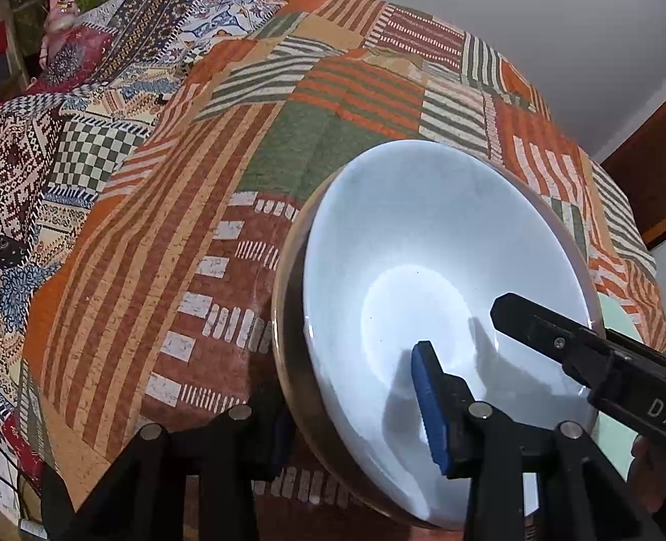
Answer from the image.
Out of the white bowl at (438,228) and the tan bowl at (288,299), which one is the farther away?
A) the white bowl B) the tan bowl
A
As seen in the photo, which lies farther from the camera: the spot at pixel (587,129) or the spot at pixel (476,112)?
A) the spot at pixel (587,129) B) the spot at pixel (476,112)
A
Distance of the spot at pixel (133,116) from the lens?
A) 130 mm B) 211 mm C) 81 mm D) 340 mm
D
Estimate the camera's range to the spot at pixel (198,414).
A) 235 mm B) 129 mm
B
Camera-to-spot at pixel (361,84) range?
A) 665 mm B) 170 mm C) 268 mm D) 422 mm
C
Tell me the distance from the viewpoint to the spot at pixel (127,193).
A) 121 mm B) 231 mm C) 63 mm D) 33 mm
B
